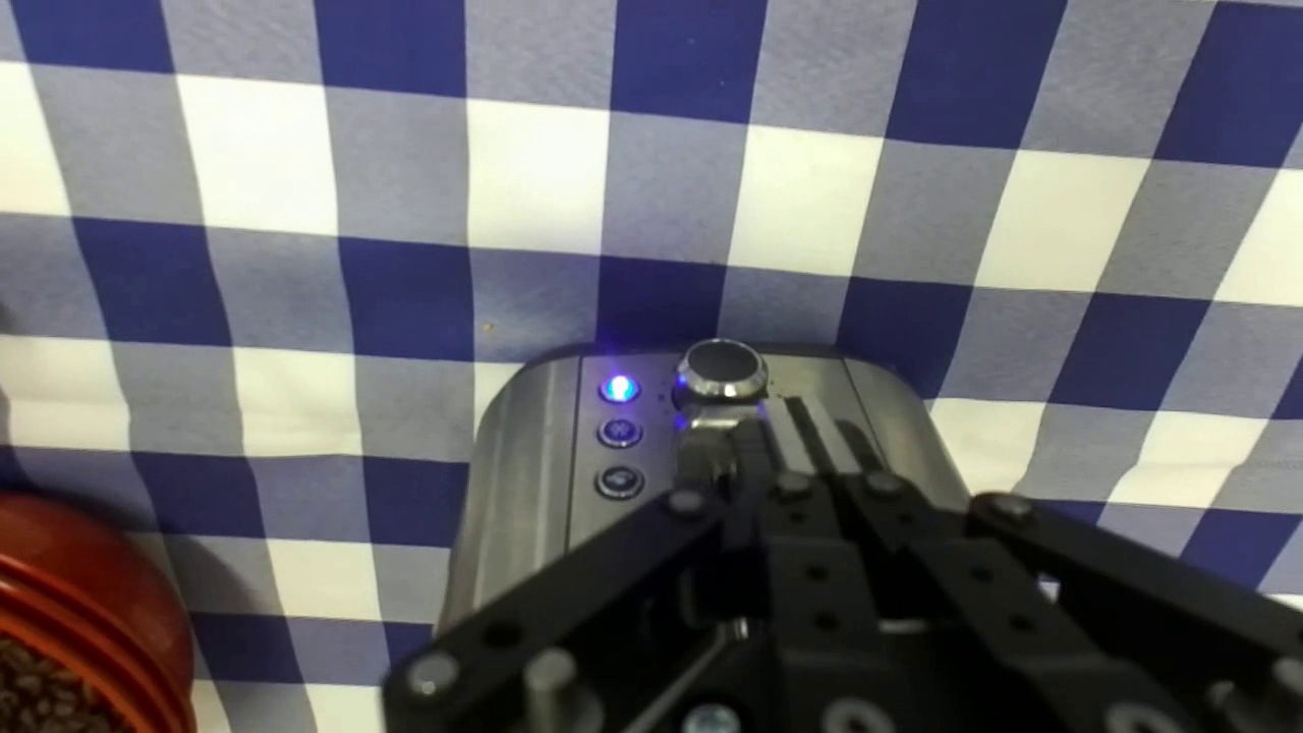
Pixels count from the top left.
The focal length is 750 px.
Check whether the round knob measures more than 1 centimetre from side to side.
yep

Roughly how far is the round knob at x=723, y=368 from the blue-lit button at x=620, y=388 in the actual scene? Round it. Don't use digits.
three centimetres

